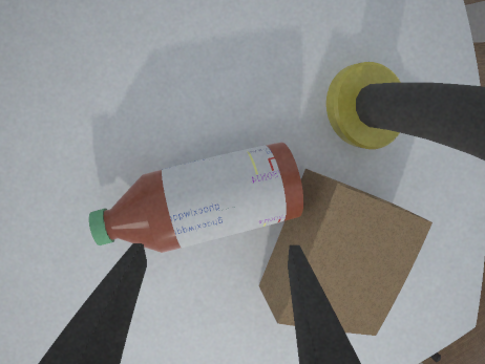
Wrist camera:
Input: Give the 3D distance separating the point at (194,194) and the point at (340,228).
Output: 4.8 in
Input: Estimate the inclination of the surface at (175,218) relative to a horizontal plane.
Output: 1°
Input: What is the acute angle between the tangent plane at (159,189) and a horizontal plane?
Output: 45°
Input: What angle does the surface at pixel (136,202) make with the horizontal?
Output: 47°
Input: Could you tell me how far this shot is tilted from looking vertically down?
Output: 16°
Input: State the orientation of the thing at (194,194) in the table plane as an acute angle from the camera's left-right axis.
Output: 11°
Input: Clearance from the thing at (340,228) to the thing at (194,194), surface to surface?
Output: 0.3 in
